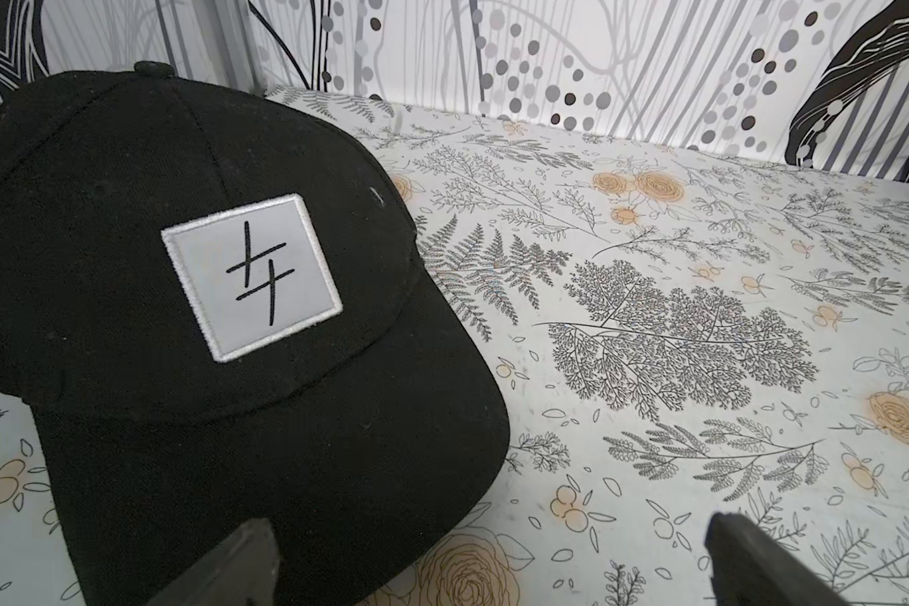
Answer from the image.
How big is the gap between the gripper tips and the black cap located at column 198, row 299 (metres)? A rough figure will do.
0.13 metres
